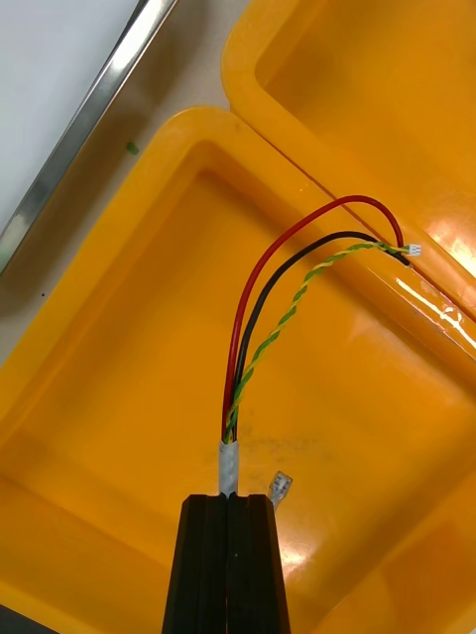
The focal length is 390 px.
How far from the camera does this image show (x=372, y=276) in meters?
0.202

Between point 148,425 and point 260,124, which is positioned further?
point 148,425

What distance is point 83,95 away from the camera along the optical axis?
0.227 m

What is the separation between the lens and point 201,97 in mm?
232

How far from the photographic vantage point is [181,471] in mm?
292

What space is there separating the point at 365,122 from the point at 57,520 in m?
0.345

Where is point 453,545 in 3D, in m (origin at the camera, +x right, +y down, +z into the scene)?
(0.166, 0.169, 0.286)

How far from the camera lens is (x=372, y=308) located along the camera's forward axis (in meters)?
0.266

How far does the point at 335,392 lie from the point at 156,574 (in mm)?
200

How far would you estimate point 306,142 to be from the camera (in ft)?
0.586

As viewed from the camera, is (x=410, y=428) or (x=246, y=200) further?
(x=410, y=428)

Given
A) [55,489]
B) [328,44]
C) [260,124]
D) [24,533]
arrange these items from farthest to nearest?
[55,489] > [24,533] > [328,44] > [260,124]

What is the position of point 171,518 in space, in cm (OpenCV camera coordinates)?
(-4.5, 15.7, 30.1)

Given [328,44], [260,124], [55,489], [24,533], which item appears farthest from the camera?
[55,489]

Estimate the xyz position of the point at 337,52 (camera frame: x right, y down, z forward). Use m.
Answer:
(0.063, -0.155, 0.227)

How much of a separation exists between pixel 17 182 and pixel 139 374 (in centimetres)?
14.4

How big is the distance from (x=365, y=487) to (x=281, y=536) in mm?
78

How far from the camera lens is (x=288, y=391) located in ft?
0.917

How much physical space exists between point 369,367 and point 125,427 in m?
0.179

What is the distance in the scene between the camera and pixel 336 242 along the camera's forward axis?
19.3 centimetres

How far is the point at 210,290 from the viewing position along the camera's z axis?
25.9cm

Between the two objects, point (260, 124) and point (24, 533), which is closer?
point (260, 124)

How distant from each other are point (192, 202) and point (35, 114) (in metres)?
0.105
